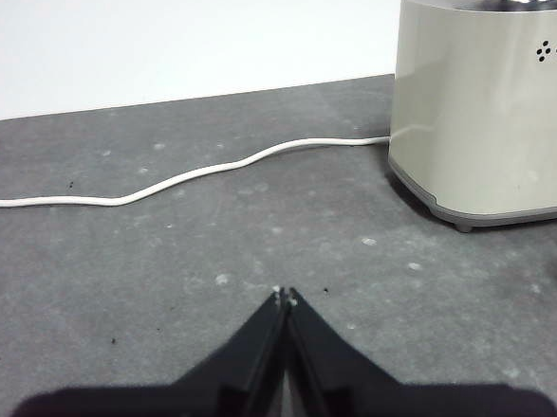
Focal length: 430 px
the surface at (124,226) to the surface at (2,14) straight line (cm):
44.5
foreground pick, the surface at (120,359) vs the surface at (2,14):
surface at (120,359)
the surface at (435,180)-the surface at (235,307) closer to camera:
surface at (235,307)
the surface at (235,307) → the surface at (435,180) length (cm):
18.9
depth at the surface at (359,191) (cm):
43.1
